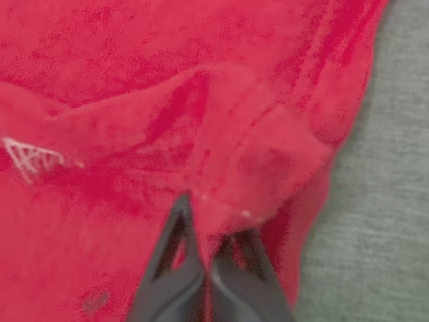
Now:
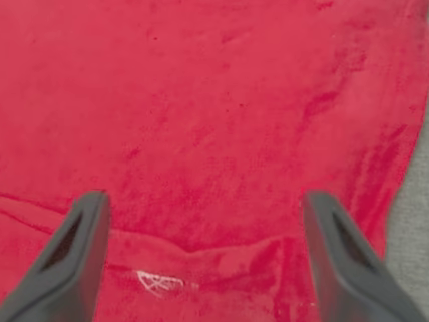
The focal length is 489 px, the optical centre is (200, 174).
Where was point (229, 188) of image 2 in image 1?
[152, 0]
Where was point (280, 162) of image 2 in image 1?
out of view
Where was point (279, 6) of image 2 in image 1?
out of view
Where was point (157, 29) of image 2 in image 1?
out of view
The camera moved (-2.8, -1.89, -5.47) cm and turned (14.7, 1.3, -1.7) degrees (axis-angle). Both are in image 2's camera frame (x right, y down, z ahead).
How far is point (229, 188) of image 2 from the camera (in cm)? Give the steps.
Same point in image 1: (152, 0)
Lens distortion: small
With the camera's turn undone = (152, 0) rotated by (-14.7, -1.3, 1.7) degrees = (147, 131)
Parallax in x = 147 − 229 = -82 px
Pixels from centre = 147 − 200 = -53 px
Depth = (focal length × move right − pixels from centre × move ahead) ÷ parallax = (489 × (-2.8) − (-53) × (-5.47)) ÷ (-82) = (-1369.2 − 289.91) ÷ (-82) = -1659.11 ÷ (-82) = 20.2 cm
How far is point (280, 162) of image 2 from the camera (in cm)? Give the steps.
Same point in image 1: out of view, so can't triangulate
Estimated depth ≈ 20.6 cm
